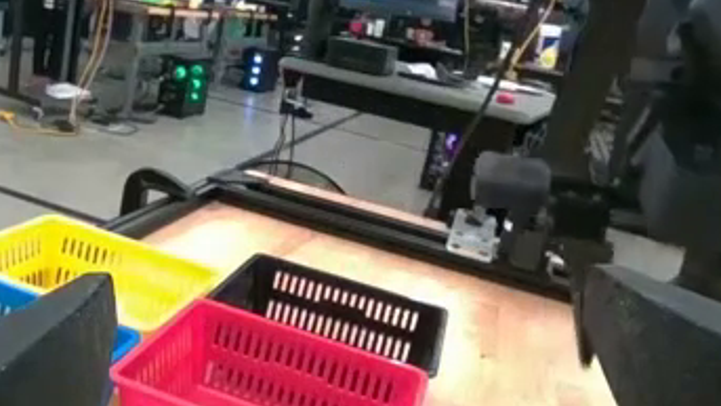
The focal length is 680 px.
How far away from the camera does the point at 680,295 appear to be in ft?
0.32

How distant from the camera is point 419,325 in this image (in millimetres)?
517

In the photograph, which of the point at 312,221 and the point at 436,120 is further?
the point at 436,120

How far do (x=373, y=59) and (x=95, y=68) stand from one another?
3260mm

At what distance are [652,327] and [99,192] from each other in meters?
2.93

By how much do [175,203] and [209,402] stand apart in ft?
1.14

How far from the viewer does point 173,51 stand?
4.19 meters

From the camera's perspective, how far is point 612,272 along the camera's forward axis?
4.22 inches

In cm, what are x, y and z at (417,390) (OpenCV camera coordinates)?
(3.0, 10.4, 39.1)

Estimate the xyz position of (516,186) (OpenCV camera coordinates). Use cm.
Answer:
(7.1, -0.8, 32.7)

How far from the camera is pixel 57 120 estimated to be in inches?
143.76

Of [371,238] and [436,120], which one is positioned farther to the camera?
[436,120]

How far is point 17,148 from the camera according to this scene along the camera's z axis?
3.13 metres

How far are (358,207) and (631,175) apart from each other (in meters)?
0.55

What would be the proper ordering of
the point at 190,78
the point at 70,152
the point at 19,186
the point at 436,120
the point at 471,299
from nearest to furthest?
the point at 471,299
the point at 436,120
the point at 19,186
the point at 70,152
the point at 190,78

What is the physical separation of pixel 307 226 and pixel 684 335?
2.352 ft

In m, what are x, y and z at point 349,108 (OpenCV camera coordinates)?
(-0.022, -0.170, 1.224)

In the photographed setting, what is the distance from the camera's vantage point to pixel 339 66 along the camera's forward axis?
1.23 meters

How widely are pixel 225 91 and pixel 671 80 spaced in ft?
16.70

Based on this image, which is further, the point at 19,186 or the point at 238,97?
the point at 238,97

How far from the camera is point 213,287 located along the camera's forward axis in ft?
1.49

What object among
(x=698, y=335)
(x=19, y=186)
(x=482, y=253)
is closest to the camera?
(x=698, y=335)

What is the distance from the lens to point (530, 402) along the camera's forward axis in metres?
0.53
